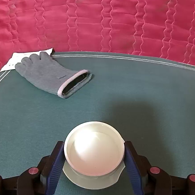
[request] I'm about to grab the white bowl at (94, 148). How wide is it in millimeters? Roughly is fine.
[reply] 48 mm
